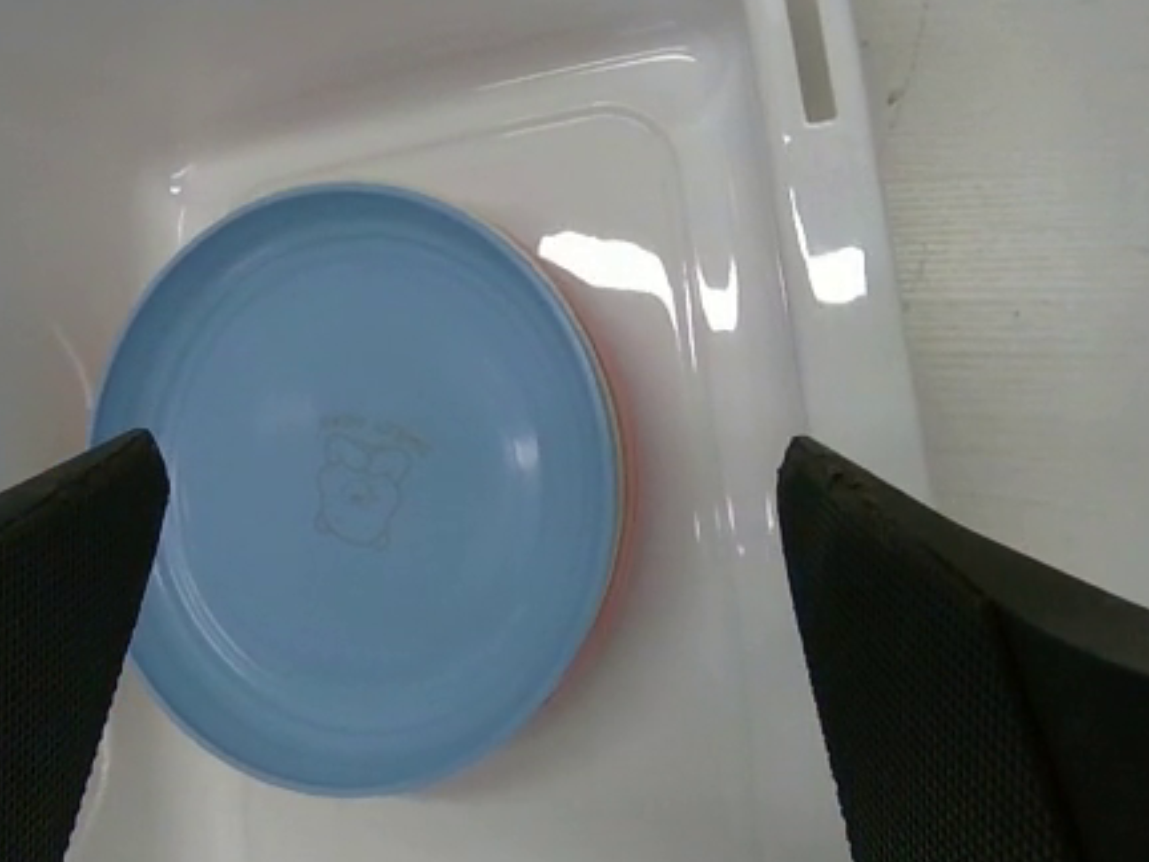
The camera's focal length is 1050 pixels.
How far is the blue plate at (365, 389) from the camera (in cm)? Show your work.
Real size: about 19.6 cm
Edges: (310, 190), (417, 785)
Size in the image = sqrt((417 - 310)^2 + (785 - 190)^2) = 605 px
Depth = focal length * real size / size in the image = 1050 * 19.6 / 605 = 34.0 cm
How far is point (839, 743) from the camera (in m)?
0.121
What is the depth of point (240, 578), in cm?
36.1
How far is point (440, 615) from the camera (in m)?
0.334
